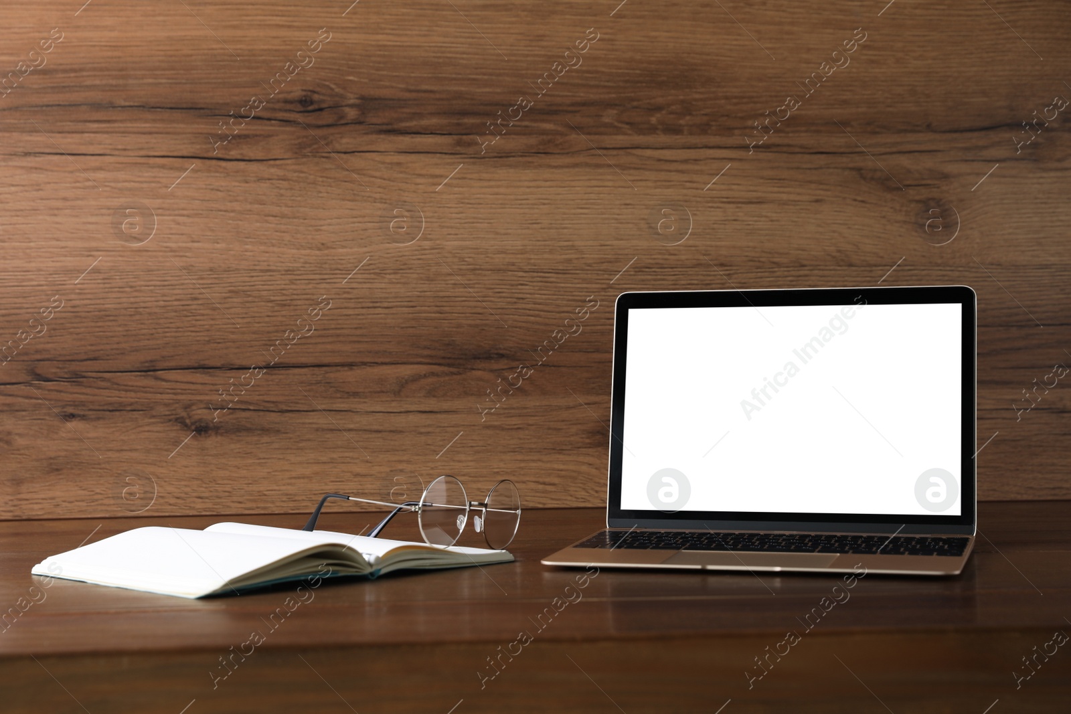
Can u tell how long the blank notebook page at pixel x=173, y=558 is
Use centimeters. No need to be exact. ~21 cm
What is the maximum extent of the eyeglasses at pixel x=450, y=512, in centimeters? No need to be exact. ~15 cm
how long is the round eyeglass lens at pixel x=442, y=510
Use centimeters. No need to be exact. ~5 cm
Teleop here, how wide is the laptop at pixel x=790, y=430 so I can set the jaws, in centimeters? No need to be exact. ~29 cm
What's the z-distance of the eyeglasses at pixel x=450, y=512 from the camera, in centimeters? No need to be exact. ~97 cm
